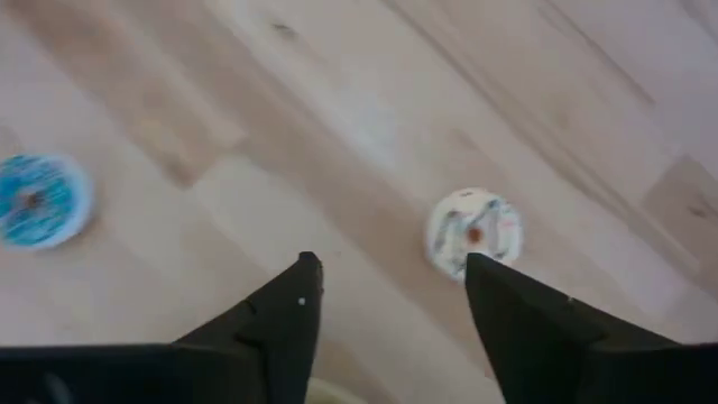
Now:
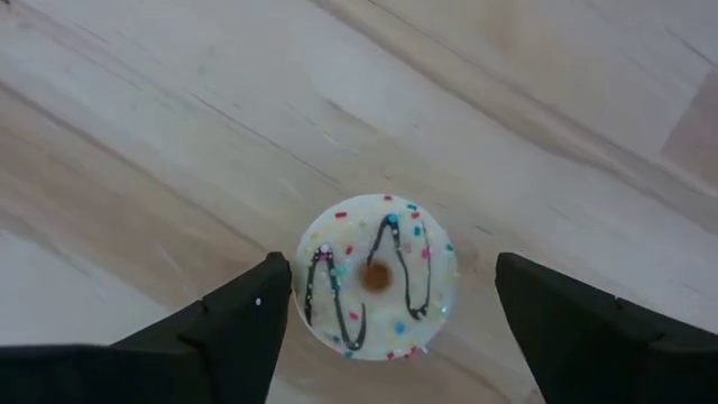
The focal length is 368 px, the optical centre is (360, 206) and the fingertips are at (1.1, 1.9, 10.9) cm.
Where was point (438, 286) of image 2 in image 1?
[511, 244]
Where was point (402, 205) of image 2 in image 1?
[499, 196]
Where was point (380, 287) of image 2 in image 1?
[476, 240]
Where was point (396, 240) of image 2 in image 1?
[494, 214]
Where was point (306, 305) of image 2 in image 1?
[437, 240]
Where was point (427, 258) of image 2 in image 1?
[508, 227]
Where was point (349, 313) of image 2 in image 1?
[459, 249]
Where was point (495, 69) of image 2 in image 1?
[555, 133]
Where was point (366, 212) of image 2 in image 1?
[479, 196]
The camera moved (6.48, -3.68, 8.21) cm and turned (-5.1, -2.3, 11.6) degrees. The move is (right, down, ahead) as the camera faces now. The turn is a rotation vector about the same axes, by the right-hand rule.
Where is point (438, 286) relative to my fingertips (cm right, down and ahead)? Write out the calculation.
Match in image 1: (511, 244)
Lens distortion: small
Corrected for the turn = (511, 244) rotated by (5.1, 2.3, -11.6) degrees = (530, 179)
Disparity in y = 179 - 286 = -107 px
Pixels from centre = 179 - 206 = -27 px
Depth = (focal length * move down - pixels from centre * move ahead) / disparity = (368 * (-3.68) - (-27) * 8.21) / (-107) = (-1354.24 - (-221.67)) / (-107) = -1132.57 / (-107) = 10.6 cm
Right of the camera = (x - centre x) * depth / focal length = (438 - 360) * 10.6 / 368 = 2.2 cm
Down from the camera = (y - centre y) * depth / focal length = (286 - 206) * 10.6 / 368 = 2.3 cm
Offset = (right, down, depth) - fingertips = (2.2, 2.3, 10.6) - (1.1, 1.9, 10.9) = (1.1, 0.4, -0.3) cm
Would the fingertips close on that exact spot? yes
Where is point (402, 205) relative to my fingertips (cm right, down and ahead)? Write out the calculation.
Match in image 1: (499, 196)
Lens distortion: small
Corrected for the turn = (499, 196) rotated by (5.1, 2.3, -11.6) degrees = (509, 133)
Disparity in x = 509 - 402 = 107 px
Pixels from centre = 509 - 360 = 149 px
Depth = (focal length * move right - pixels from centre * move ahead) / disparity = (368 * 6.48 - 149 * 8.21) / 107 = (2384.64 - 1223.29) / 107 = 1161.35 / 107 = 10.9 cm
Right of the camera = (x - centre x) * depth / focal length = (402 - 360) * 10.9 / 368 = 1.2 cm
Down from the camera = (y - centre y) * depth / focal length = (205 - 206) * 10.9 / 368 = 0.0 cm
Offset = (right, down, depth) - fingertips = (1.2, 0.0, 10.9) - (1.1, 1.9, 10.9) = (0.1, -1.9, 0.0) cm
Would the fingertips close on that exact spot? maybe
